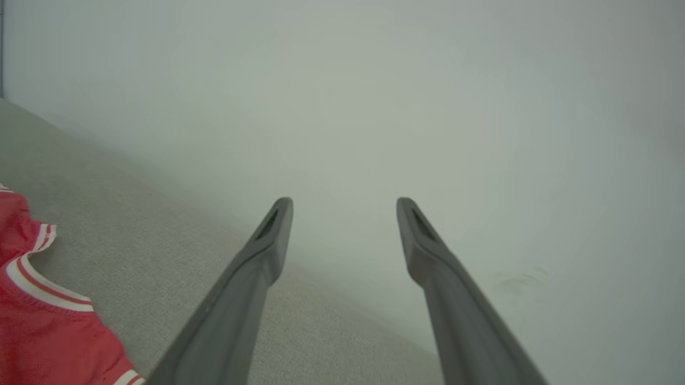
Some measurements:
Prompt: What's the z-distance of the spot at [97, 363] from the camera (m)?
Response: 0.189 meters

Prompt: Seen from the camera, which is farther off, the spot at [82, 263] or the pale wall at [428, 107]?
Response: the pale wall at [428, 107]

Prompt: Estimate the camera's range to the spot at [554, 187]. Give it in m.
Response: 0.448 meters

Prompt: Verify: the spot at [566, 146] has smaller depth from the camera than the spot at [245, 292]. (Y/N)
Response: N

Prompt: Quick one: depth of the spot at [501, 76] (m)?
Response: 0.424 meters

